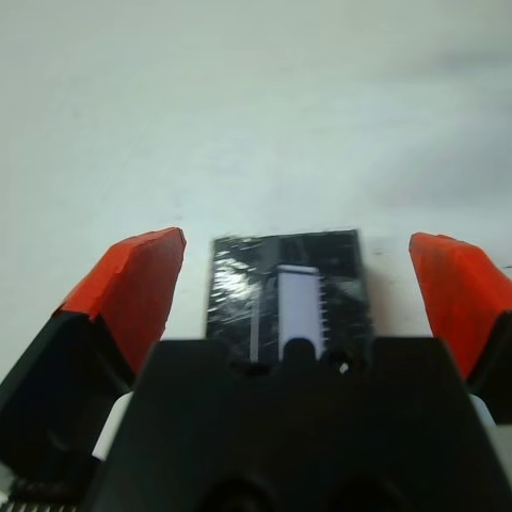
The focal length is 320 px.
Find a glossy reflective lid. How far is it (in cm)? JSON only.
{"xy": [286, 280], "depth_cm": 11.0}
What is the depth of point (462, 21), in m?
0.198
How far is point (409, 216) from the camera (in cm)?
14.0
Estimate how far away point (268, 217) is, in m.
0.147
